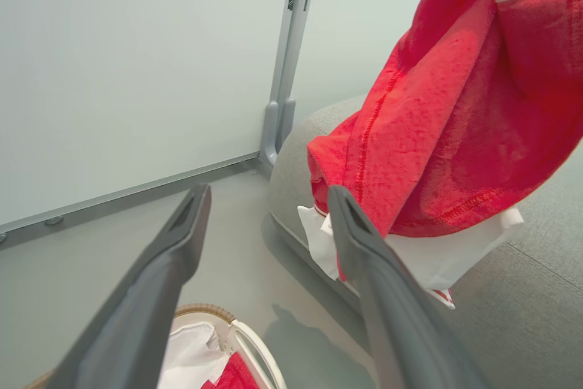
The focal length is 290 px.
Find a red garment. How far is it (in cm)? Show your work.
Pixel: (471, 122)
Opposite edges: (406, 33), (569, 155)
Size in the image = sqrt((569 - 406)^2 + (155 - 33)^2) = 204 px
Real size: about 12.5 cm
Distance = focal length * real size / size in the image = 290 * 12.5 / 204 = 17.8 cm
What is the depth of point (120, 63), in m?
0.52
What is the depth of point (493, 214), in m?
0.19
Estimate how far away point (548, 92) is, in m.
0.16
